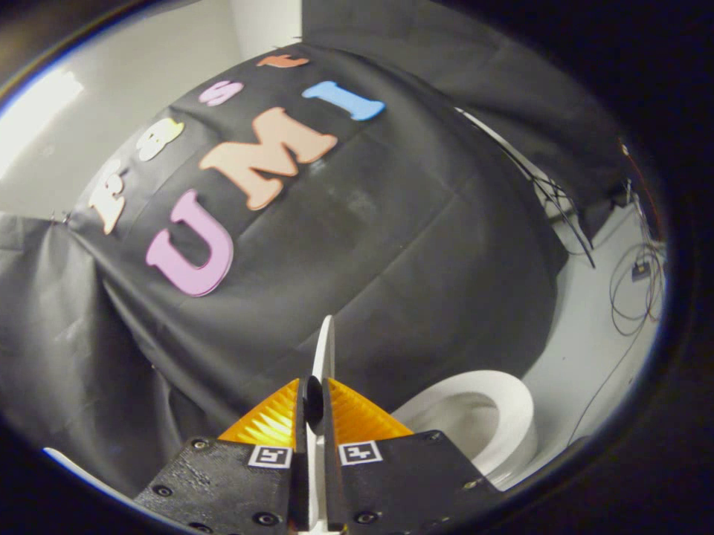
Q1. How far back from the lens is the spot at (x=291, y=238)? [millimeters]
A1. Approx. 620 millimeters.

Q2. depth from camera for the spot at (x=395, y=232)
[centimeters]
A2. Approx. 62.0 centimeters.

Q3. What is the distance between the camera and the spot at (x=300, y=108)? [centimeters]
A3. Approx. 62.5 centimeters.

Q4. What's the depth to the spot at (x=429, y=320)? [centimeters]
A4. Approx. 60.9 centimeters.

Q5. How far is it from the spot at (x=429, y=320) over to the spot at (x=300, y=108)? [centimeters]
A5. Approx. 86.8 centimeters.

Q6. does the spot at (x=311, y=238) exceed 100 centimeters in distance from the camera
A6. No.

